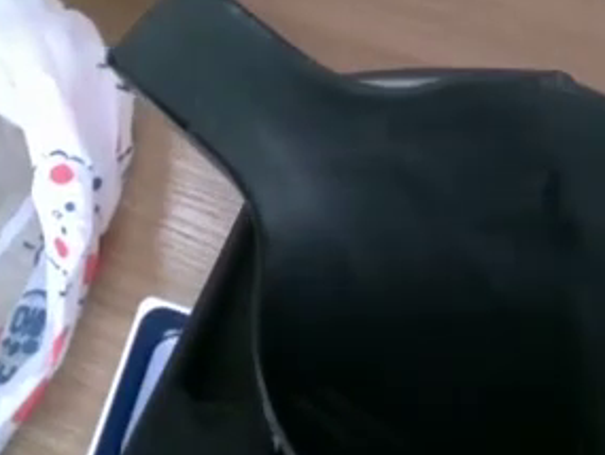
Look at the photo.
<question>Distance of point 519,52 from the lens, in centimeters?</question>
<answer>47.5 centimeters</answer>
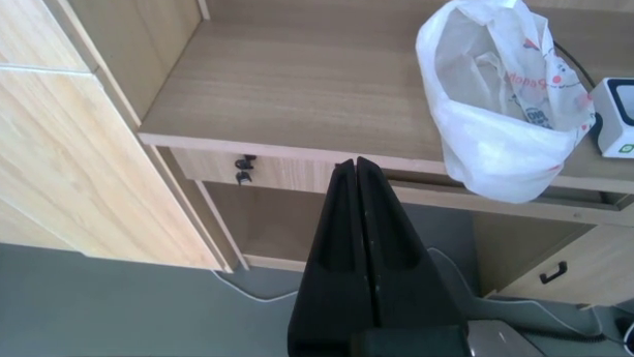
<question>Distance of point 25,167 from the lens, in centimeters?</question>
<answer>68.6 centimeters</answer>
